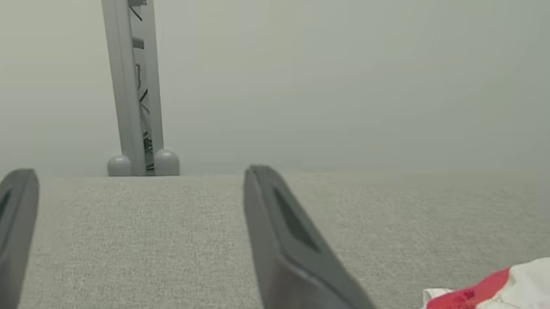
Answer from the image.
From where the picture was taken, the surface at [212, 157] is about 79.6 centimeters away.
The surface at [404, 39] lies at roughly 74.3 centimeters from the camera.
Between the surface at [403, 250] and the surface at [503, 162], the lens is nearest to the surface at [403, 250].
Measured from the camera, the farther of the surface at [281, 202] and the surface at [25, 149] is the surface at [25, 149].
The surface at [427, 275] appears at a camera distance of 37.3 centimeters.
